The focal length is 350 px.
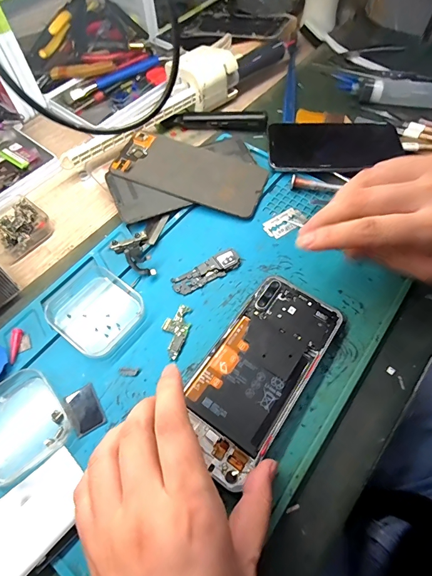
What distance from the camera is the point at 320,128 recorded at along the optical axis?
0.398 m

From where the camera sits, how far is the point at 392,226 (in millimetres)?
224

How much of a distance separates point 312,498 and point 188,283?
7.20 inches

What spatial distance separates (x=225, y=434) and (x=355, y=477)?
91 mm

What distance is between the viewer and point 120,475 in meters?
0.186

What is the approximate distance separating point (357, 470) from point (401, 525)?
21.6 cm

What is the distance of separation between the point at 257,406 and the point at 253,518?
0.223 ft

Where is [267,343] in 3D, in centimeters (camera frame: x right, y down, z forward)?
(3.9, 4.2, 27.1)

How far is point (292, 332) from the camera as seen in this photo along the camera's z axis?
0.276m

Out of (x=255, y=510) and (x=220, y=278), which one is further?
(x=220, y=278)

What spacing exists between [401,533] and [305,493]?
0.233m

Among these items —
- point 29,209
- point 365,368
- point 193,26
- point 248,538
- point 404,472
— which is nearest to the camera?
point 248,538

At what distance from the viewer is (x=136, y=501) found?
0.173 meters

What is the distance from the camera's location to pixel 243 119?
1.311ft

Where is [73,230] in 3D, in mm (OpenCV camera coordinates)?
(-141, -57, 350)

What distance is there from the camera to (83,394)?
260mm

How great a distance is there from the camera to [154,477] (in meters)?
0.178

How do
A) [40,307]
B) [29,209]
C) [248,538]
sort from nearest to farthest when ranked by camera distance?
1. [248,538]
2. [40,307]
3. [29,209]

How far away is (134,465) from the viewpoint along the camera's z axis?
0.607ft

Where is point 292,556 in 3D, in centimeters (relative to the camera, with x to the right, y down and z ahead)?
(4.7, 16.6, 21.8)

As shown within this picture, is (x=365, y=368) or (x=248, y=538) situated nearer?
(x=248, y=538)

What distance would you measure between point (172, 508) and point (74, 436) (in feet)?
0.379

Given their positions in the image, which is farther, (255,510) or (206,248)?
(206,248)
